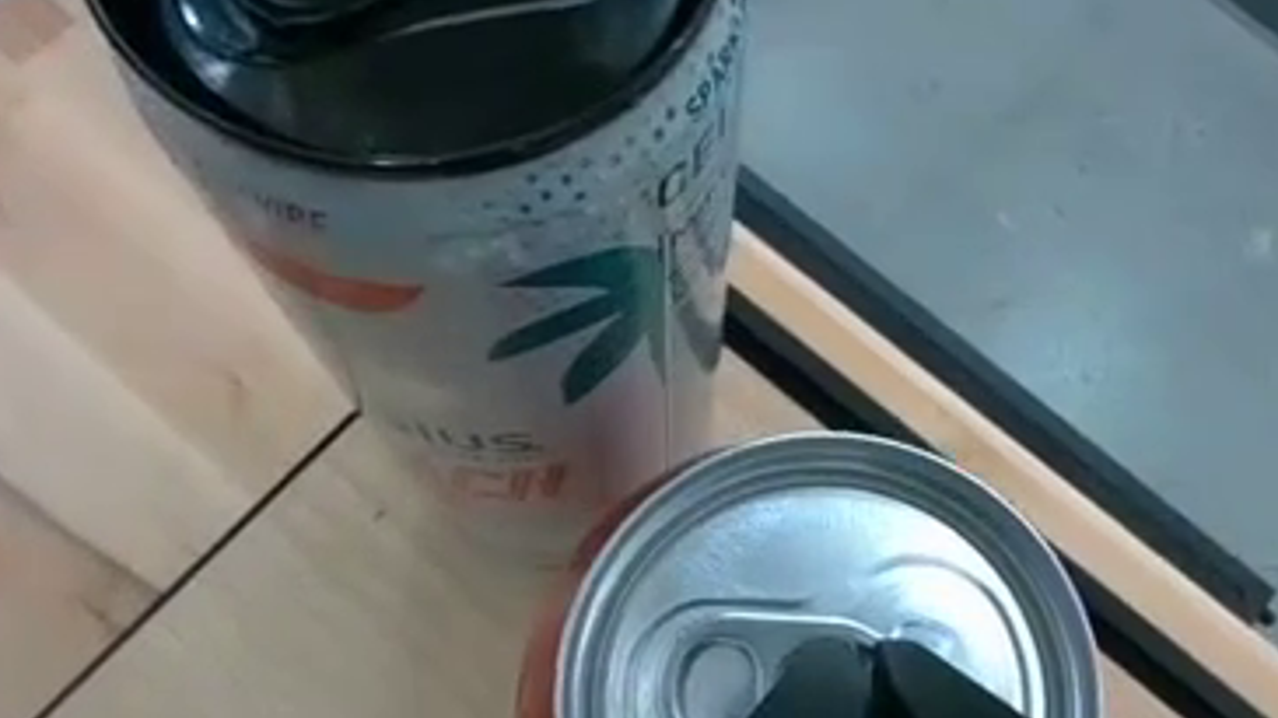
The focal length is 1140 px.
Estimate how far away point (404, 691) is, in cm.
22.5
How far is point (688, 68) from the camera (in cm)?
9.4
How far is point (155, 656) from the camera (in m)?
0.223
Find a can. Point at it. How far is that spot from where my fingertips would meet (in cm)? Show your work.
Where the fingertips would meet: at (891, 699), depth ≈ 10.9 cm
Can: at (824, 534), depth ≈ 11.7 cm
Ahead = object depth − fingertip depth = 11.7 − 10.9 = 0.8 cm
Right of the fingertips ≈ -0.6 cm
Down from the fingertips ≈ -1.6 cm
Distance = √(ahead² + right² + down²) = √(0.8² + (-0.6)² + (-1.6)²) = 1.9 cm
